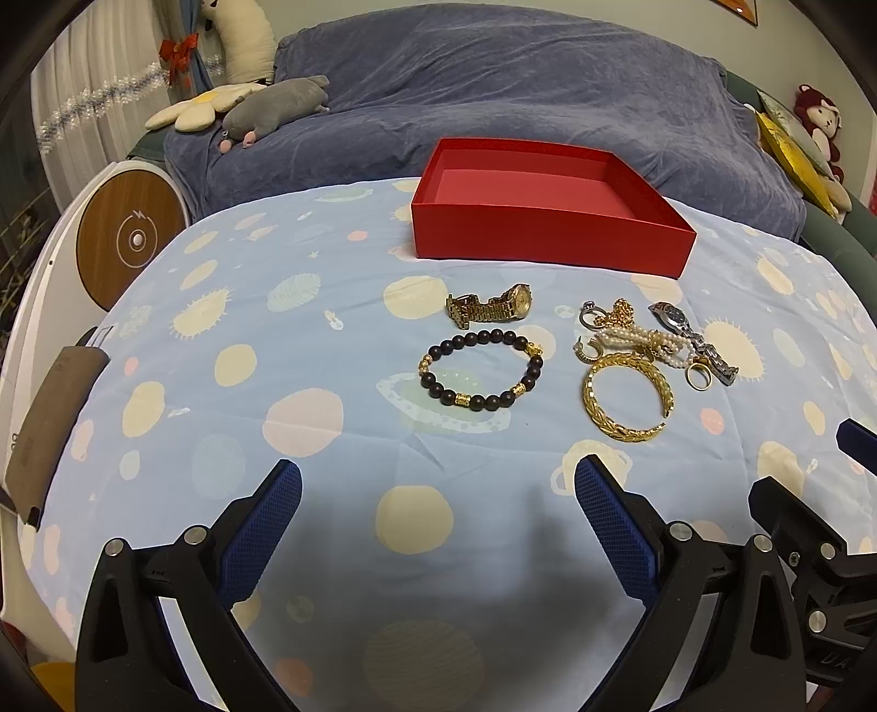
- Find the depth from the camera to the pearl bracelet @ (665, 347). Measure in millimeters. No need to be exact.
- Approx. 187 millimeters.
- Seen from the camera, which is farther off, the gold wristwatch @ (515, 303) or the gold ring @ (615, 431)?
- The gold wristwatch.
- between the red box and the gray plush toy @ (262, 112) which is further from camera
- The gray plush toy.
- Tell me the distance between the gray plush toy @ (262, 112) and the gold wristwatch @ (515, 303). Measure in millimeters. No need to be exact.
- Approx. 1152 millimeters.
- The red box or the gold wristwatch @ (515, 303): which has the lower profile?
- The gold wristwatch.
